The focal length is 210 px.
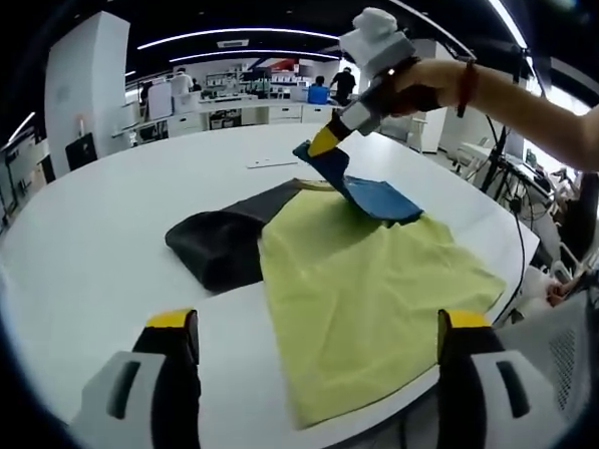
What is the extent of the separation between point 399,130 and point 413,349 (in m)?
3.008

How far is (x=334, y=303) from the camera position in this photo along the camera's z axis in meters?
0.231

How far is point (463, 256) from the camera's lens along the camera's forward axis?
29.0cm

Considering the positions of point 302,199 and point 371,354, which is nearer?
point 371,354

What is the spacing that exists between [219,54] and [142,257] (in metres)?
7.180

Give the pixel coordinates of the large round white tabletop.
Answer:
[95,249]

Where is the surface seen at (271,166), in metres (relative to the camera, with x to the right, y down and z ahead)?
(-0.077, -0.155, 0.557)

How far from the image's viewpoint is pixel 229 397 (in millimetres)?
140

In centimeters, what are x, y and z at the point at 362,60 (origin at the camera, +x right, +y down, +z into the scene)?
(6.1, -16.9, 16.2)

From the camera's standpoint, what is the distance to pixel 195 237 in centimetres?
28.9

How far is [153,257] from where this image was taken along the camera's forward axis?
274mm

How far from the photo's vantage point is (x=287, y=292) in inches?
9.60

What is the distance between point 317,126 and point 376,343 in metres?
1.076

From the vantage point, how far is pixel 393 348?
181mm

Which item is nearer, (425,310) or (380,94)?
(380,94)

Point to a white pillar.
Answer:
(69,87)

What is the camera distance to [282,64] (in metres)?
5.349

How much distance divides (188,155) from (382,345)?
761mm

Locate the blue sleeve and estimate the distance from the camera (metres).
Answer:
[371, 194], 0.432 metres

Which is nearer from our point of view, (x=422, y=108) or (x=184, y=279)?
(x=422, y=108)

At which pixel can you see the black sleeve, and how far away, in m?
(221, 243), 0.286 m
